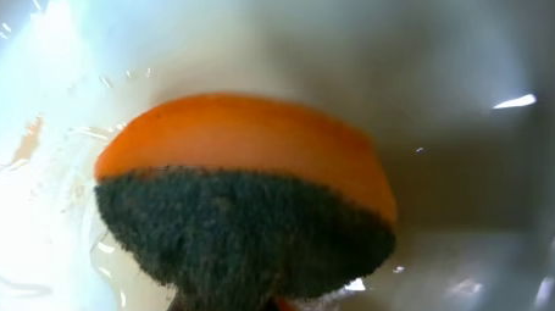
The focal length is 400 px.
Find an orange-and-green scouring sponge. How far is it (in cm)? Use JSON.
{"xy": [245, 198], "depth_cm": 7.3}
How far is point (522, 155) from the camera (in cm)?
9.6
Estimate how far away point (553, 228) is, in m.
0.102
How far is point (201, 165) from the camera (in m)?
0.076
